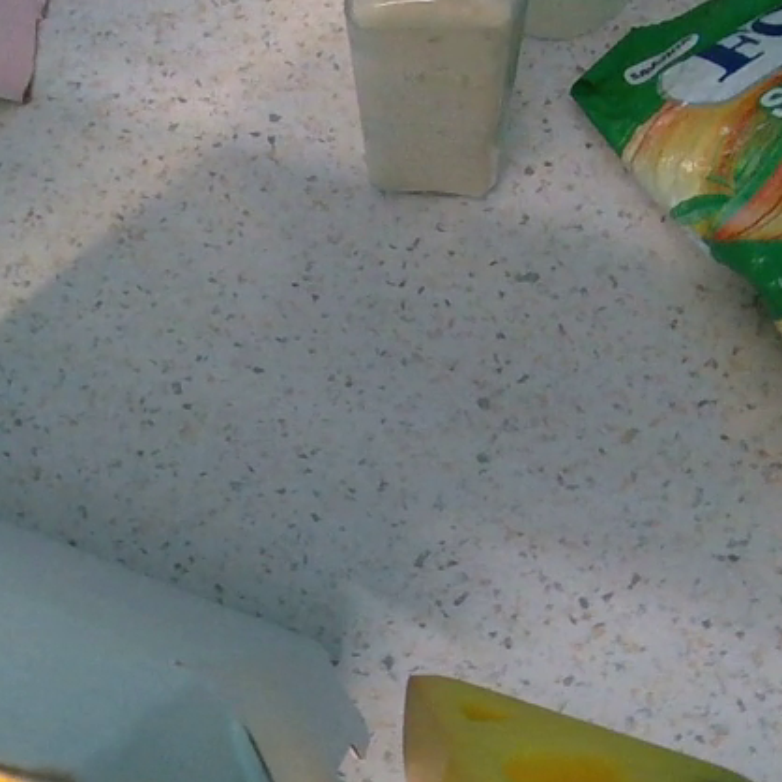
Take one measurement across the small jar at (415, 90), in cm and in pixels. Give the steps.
Actual size ≈ 4.1 cm
Opposite edges: (358, 90), (511, 90)
Apparent size = 511 − 358 = 153 px
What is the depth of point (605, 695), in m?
0.205
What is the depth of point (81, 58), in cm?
28.7
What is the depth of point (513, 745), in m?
0.071
